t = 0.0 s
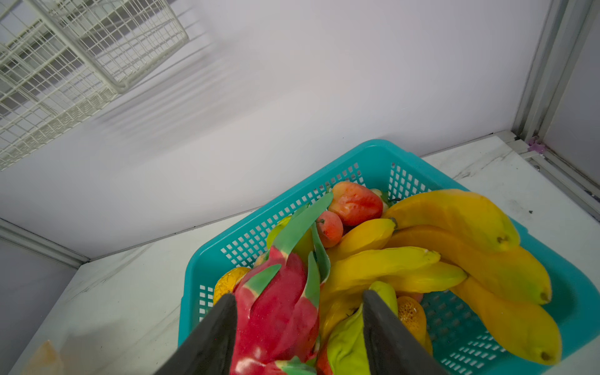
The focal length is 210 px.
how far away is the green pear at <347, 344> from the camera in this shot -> 0.180 meters
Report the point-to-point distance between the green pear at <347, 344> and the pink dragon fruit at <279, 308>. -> 0.065 meters
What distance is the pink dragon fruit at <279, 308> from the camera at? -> 0.176 meters
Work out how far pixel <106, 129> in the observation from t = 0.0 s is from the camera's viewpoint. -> 0.377 meters
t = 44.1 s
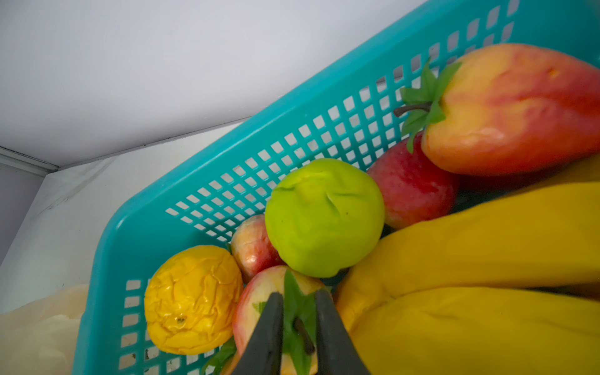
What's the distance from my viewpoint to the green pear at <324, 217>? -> 0.114 meters
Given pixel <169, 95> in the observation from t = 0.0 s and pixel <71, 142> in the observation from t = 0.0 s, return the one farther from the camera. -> pixel <71, 142> in the observation from t = 0.0 s
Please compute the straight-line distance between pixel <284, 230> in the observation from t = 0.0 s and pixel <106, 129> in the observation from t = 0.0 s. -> 0.382 meters
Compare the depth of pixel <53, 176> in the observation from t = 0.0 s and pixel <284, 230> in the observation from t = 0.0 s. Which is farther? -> pixel <53, 176> in the observation from t = 0.0 s
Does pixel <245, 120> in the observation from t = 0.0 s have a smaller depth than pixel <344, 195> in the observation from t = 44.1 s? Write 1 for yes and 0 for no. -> 0
